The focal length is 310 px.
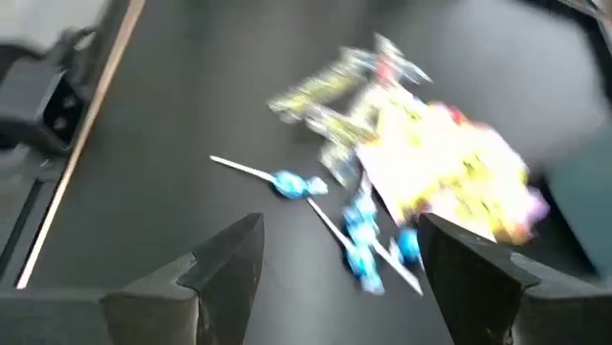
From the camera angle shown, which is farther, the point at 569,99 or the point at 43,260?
the point at 569,99

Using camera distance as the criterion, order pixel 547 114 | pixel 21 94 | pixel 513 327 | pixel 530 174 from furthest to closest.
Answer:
pixel 547 114 > pixel 530 174 > pixel 21 94 > pixel 513 327

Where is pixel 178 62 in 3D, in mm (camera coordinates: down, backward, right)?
(-102, -283, -121)

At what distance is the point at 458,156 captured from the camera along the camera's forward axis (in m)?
0.309

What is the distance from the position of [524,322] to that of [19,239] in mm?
269

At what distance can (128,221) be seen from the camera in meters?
0.223

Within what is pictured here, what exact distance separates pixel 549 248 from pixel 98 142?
1.507 ft

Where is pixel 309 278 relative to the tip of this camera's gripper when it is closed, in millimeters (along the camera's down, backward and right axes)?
(65, -140, -11)

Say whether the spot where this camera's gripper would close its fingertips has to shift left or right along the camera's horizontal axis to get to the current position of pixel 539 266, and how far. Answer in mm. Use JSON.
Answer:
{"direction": "right", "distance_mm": 41}

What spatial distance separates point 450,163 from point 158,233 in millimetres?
270

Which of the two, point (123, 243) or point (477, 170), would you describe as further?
point (477, 170)

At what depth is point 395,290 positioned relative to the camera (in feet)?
0.882

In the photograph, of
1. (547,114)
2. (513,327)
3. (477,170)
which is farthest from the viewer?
(547,114)

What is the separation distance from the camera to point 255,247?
0.092m

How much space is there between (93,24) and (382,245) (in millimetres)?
324

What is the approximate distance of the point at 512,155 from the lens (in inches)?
14.47

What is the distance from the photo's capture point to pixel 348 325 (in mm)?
246

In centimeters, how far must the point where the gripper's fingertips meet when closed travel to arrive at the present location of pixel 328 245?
16.1

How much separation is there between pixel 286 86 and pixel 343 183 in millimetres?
112

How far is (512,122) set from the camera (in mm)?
406

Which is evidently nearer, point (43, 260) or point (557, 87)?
point (43, 260)

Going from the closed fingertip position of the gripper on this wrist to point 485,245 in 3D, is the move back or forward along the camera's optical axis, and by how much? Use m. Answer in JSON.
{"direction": "back", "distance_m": 0.031}

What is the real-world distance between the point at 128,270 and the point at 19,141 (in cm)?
11.6

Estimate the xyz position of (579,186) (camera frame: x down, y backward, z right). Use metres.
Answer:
(0.014, -0.346, 0.303)

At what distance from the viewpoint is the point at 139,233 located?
223 millimetres

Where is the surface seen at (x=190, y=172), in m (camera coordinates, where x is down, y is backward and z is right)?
(-0.001, -0.250, -0.096)

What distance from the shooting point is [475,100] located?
0.396 meters
